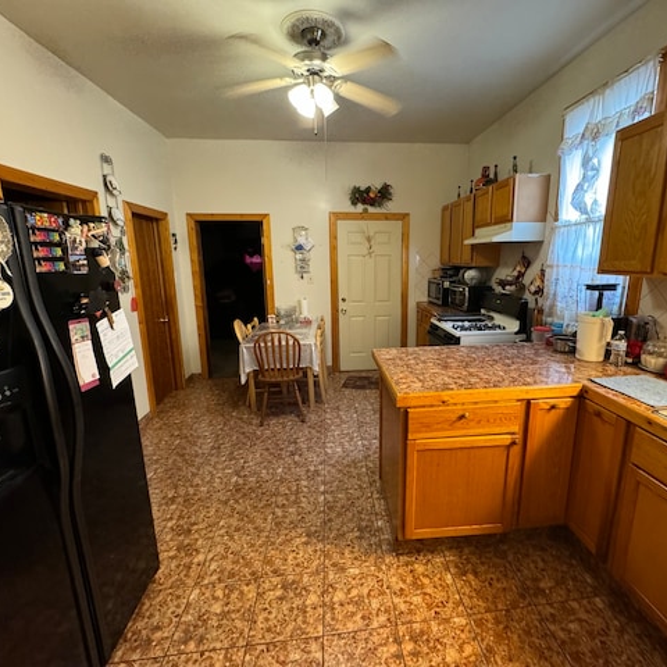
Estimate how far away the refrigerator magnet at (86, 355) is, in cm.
124.7
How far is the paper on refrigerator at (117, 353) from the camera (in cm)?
143.3
